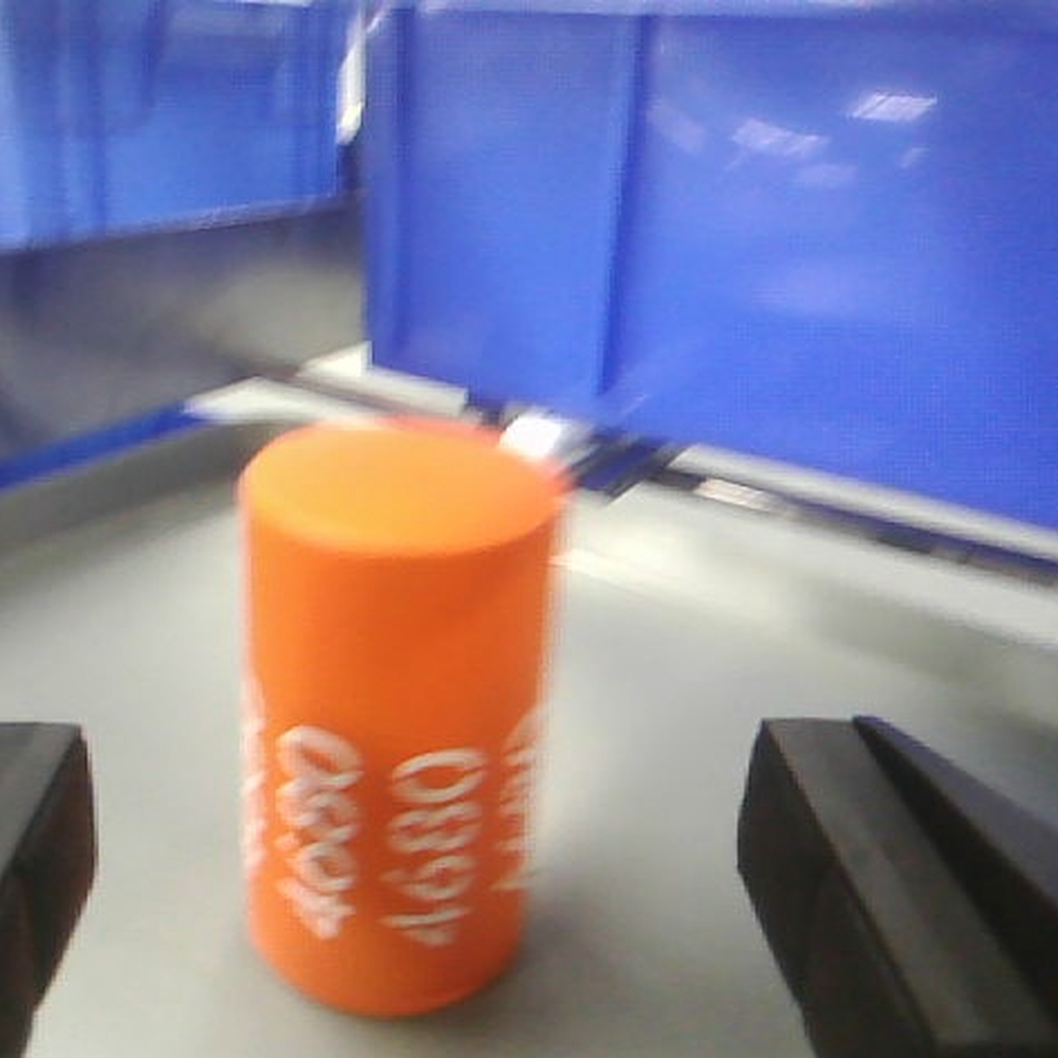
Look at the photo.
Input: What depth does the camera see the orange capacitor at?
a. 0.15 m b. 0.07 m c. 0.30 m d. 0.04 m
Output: a
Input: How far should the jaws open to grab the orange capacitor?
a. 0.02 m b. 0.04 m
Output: b
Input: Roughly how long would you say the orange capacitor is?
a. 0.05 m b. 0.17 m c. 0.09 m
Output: c
